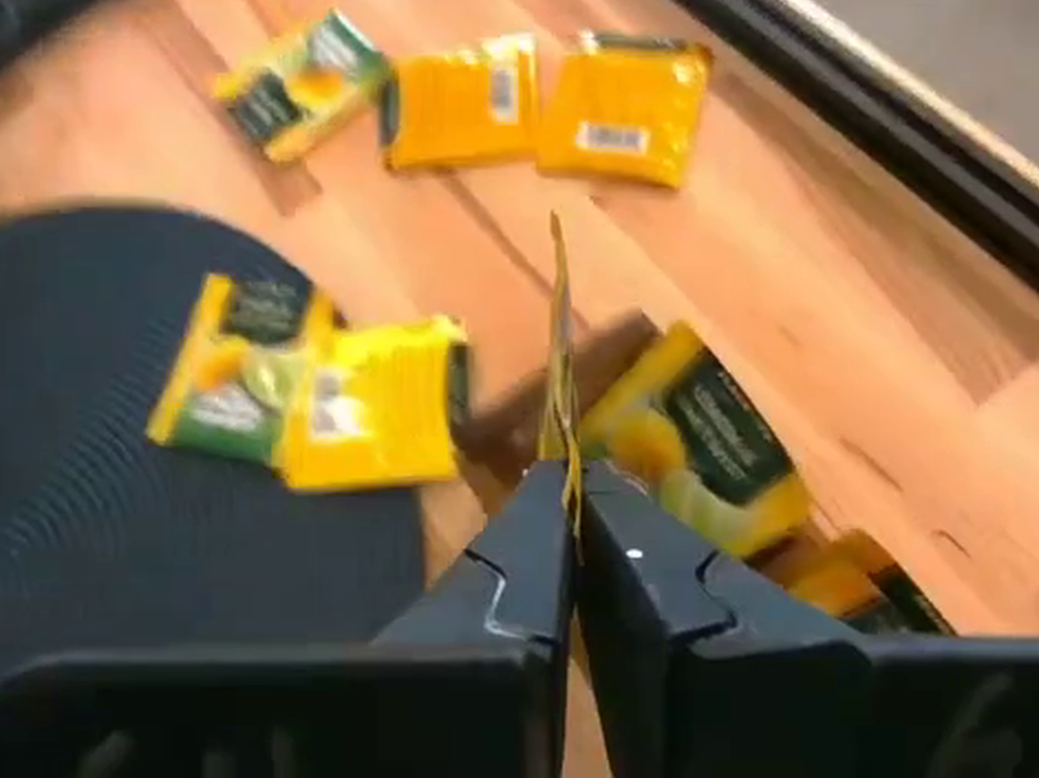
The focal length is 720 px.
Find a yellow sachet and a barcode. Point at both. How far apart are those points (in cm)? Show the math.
Yellow sachet: pixel (634, 80), depth ≈ 31.7 cm
Barcode: pixel (598, 137), depth ≈ 30.9 cm
Difference in the image plane ≈ 3.3 cm
Depth difference = 31.7 - 30.9 = 0.8 cm
Total distance = sqrt(difference in the image plane^2 + depth difference^2) = sqrt(3.3^2 + 0.8^2) = 3.4 cm
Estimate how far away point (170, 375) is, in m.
0.309
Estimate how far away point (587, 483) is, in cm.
9.6
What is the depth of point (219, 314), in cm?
31.1
